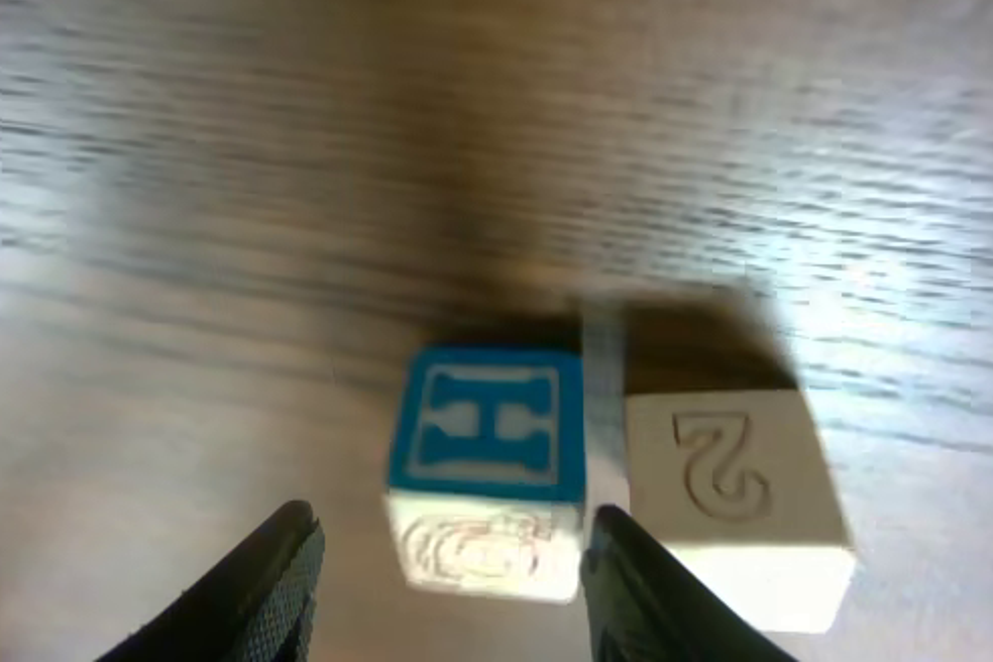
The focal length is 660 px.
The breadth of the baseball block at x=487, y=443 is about 2.9 cm.
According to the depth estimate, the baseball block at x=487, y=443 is 10.2 cm from the camera.
